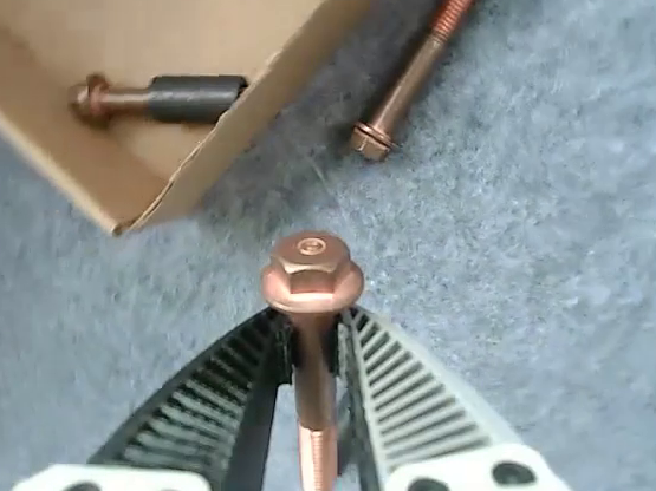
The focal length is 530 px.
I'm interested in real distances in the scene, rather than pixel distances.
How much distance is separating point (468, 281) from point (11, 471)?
0.811 ft

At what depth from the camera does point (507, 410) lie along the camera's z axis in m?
0.212

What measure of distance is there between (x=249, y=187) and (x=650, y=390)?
0.172 metres

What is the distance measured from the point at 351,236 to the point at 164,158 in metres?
0.083

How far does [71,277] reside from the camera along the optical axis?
0.805ft

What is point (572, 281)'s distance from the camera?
198mm

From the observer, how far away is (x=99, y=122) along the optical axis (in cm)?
21.3

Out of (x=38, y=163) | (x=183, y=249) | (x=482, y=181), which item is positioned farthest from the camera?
(x=183, y=249)

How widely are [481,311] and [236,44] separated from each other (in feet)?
0.460

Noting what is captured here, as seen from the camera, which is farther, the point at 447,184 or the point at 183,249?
the point at 183,249

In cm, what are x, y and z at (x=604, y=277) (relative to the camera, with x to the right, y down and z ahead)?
(10.1, 1.2, 19.5)

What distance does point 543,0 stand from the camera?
18.2 centimetres

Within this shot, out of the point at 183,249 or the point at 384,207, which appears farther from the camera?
the point at 183,249

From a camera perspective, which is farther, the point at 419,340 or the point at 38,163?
the point at 419,340

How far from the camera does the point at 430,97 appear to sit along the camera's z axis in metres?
0.196

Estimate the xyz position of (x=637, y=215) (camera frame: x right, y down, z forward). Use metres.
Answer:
(0.110, -0.011, 0.189)

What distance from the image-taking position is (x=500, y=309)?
0.206 meters

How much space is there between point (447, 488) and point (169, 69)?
191mm

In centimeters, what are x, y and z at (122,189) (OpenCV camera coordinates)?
(-7.3, -2.0, 19.1)

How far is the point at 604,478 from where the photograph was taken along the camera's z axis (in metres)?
0.208

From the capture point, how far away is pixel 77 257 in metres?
0.243

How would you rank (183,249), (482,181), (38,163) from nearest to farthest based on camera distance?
(38,163) < (482,181) < (183,249)

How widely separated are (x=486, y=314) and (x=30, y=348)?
21.1 cm
